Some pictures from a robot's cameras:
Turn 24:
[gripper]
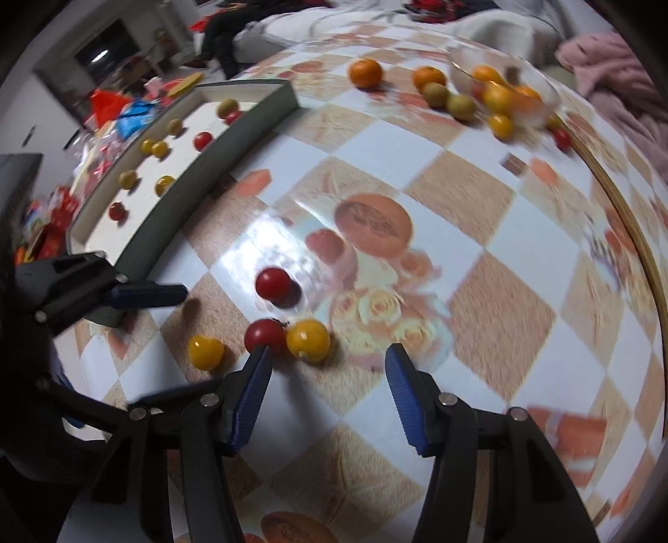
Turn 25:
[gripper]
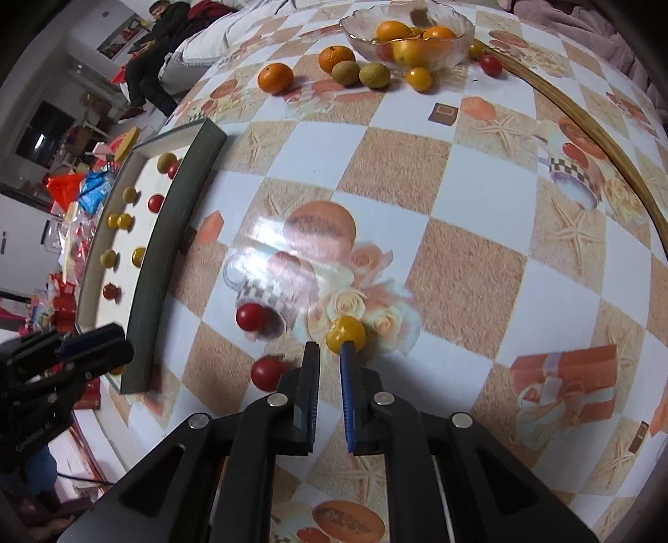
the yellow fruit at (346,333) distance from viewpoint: 13 centimeters
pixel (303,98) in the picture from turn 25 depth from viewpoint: 20 centimeters
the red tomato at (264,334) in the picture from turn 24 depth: 13 centimeters
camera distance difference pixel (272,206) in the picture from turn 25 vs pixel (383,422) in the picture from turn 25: 11 centimeters
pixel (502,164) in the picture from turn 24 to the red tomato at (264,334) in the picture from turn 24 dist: 21 centimeters
